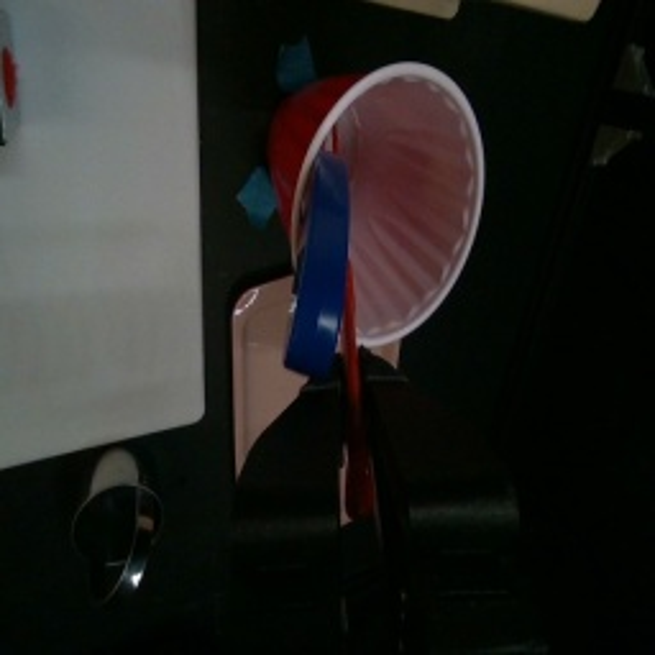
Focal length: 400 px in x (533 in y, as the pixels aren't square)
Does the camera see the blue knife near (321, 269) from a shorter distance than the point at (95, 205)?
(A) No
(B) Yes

B

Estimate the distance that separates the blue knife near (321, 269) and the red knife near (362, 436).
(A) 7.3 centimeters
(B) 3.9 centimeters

B

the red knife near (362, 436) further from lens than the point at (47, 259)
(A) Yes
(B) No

B

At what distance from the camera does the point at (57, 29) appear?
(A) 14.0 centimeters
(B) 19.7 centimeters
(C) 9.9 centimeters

B

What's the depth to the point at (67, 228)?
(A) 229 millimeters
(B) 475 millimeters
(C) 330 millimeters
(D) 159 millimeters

A

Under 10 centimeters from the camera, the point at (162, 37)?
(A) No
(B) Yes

A

